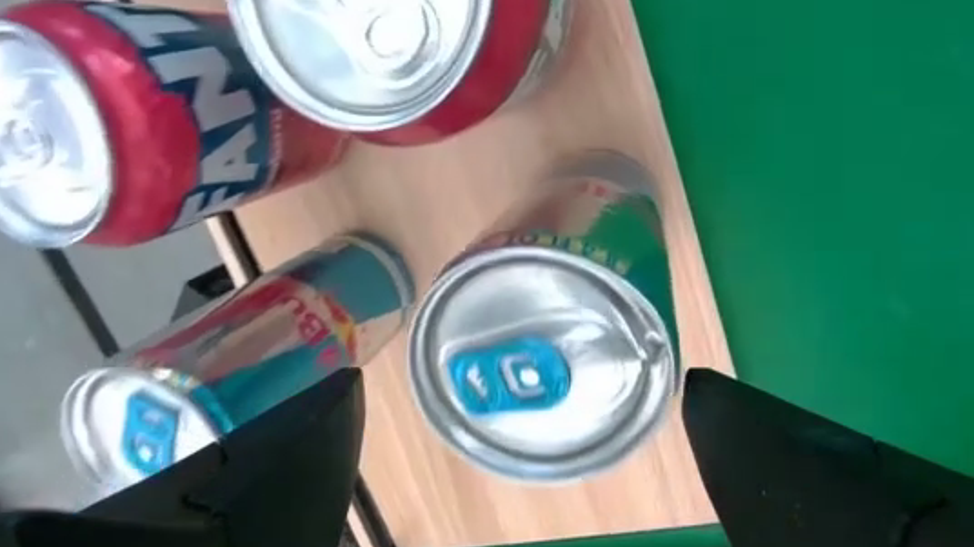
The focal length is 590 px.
From the camera's view, to catch the silver can @ (544, 358) before it topples sideways into the red can @ (111, 126), put the support on its left or right side?
left
Counting the silver can @ (544, 358) and the red can @ (111, 126), how many lie further right in the image than the red can @ (111, 126): one or none?
one
